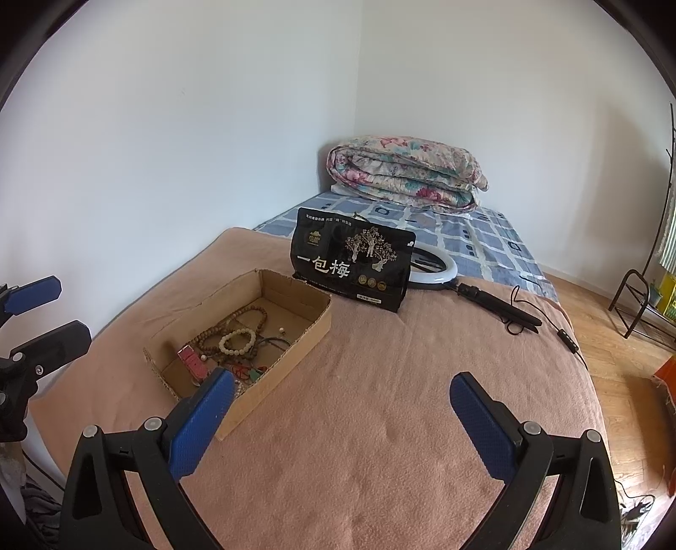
How far is the spot at pixel column 513, row 119 from me, looking through this camera? Estimated at 102.9 cm.
The spot at pixel column 255, row 453 or the spot at pixel column 165, row 276: which one is farther away from the camera? Farther: the spot at pixel column 165, row 276
Tell me which of the spot at pixel column 451, row 98 and the spot at pixel column 355, row 460 sits nearer to the lens. Should be the spot at pixel column 355, row 460.
